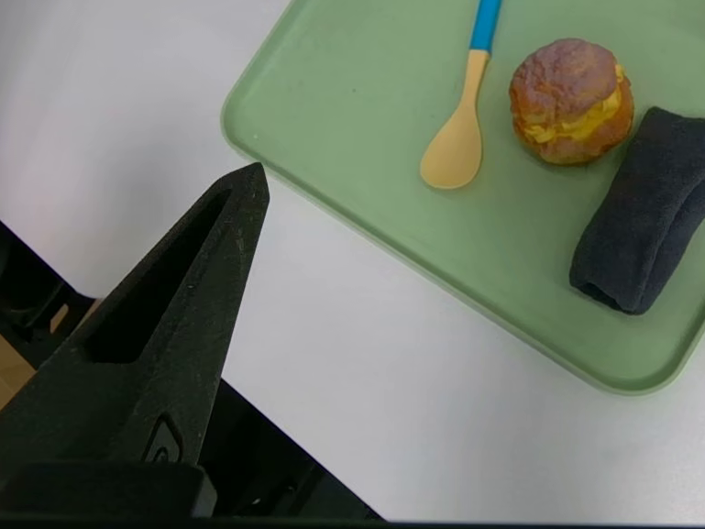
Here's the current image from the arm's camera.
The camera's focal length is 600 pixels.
The width of the round pastry seen at (568, 85) is 73 mm.
The distance from the yellow spoon seen at (450, 163) to the dark cloth seen at (687, 149) is 155 mm.
Seen from the camera, of the yellow spoon seen at (450, 163) and the dark cloth seen at (687, 149) the further one is the yellow spoon.
